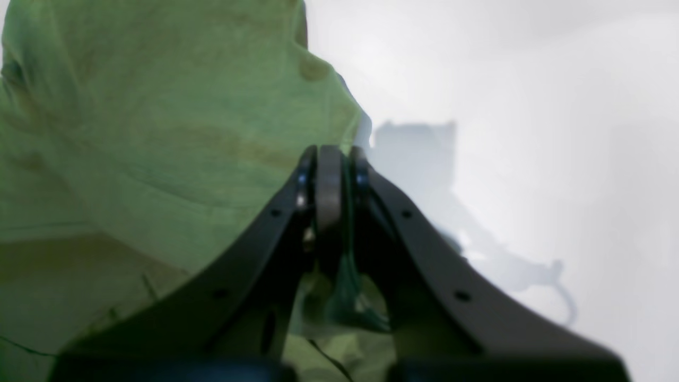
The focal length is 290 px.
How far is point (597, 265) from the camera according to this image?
0.157 meters

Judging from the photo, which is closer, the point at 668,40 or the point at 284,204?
the point at 284,204

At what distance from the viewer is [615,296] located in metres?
0.160

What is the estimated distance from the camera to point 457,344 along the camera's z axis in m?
0.052

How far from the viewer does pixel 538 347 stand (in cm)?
4.7

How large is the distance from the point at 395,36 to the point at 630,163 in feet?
0.434

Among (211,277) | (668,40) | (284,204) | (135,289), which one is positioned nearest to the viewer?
(211,277)

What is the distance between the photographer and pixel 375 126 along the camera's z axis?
0.506 ft

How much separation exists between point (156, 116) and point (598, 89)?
0.733 ft

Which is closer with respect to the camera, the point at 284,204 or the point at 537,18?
the point at 284,204

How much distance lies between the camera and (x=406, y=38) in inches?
5.57

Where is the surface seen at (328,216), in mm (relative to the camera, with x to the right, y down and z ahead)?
(-4, 8, 88)

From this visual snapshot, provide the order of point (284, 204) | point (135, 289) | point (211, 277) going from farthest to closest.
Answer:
point (135, 289)
point (284, 204)
point (211, 277)

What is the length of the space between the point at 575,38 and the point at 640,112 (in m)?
0.048

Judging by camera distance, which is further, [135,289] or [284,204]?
[135,289]

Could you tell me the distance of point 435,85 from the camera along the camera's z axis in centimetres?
14.5

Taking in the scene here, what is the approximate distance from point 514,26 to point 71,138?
239 mm

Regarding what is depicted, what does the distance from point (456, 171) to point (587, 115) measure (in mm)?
65

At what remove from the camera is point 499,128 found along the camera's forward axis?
0.146 m

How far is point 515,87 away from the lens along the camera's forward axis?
14.1 cm

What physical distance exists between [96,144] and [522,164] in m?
0.232

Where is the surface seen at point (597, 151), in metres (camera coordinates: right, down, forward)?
(0.127, -0.020, 0.143)

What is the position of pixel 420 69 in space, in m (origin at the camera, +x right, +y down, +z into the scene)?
(0.040, -0.060, 0.144)
